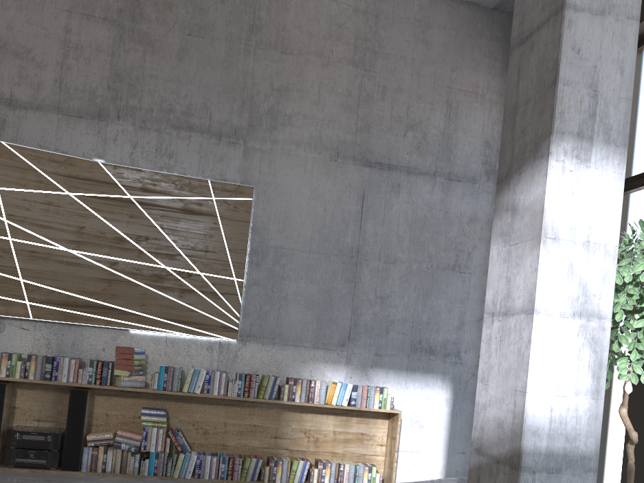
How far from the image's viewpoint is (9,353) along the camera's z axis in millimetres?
5095

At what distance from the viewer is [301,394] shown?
5.59 metres

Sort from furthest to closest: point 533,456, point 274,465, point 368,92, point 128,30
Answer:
point 368,92 > point 128,30 > point 274,465 > point 533,456

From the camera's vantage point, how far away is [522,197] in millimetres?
3086

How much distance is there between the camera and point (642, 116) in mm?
5365

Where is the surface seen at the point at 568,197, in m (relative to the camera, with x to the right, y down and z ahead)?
(1.15, -0.20, 2.90)

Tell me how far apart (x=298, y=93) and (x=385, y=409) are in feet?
10.7

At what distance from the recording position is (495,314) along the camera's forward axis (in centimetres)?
313

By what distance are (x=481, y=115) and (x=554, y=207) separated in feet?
13.3

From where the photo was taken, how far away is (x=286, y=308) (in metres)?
5.95

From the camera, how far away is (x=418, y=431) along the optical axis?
6.06m

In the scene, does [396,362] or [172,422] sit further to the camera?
[396,362]

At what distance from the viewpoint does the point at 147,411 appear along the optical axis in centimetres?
527

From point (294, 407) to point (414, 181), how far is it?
264 cm

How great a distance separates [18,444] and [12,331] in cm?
104

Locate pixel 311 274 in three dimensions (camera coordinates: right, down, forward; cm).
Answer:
(-11, 33, 606)

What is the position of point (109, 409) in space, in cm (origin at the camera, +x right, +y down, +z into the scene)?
(-199, 156, 544)

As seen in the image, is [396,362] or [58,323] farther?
[396,362]

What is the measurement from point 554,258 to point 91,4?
5.05m

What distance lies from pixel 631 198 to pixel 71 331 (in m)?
5.10

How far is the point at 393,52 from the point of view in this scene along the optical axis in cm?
659

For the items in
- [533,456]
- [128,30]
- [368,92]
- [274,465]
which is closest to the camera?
[533,456]
